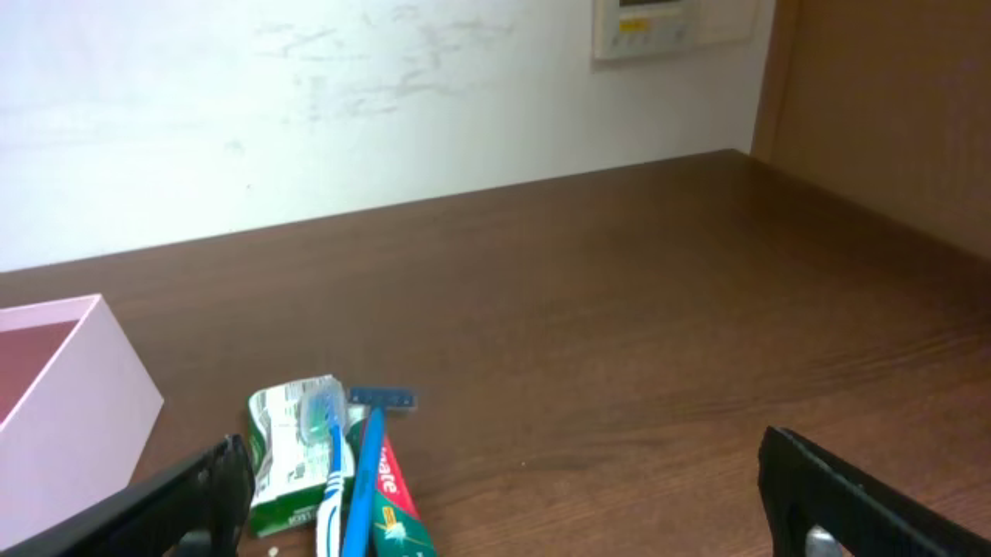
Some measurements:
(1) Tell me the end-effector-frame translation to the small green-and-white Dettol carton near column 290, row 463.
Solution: Left: 0.108 m; down: 0.130 m; forward: 0.129 m.
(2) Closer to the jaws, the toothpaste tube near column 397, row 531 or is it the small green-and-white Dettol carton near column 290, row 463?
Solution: The toothpaste tube.
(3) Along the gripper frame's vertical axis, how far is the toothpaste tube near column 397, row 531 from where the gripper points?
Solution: Down: 0.144 m.
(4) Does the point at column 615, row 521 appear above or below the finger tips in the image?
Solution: Below.
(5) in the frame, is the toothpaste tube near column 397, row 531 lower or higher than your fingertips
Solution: Lower.
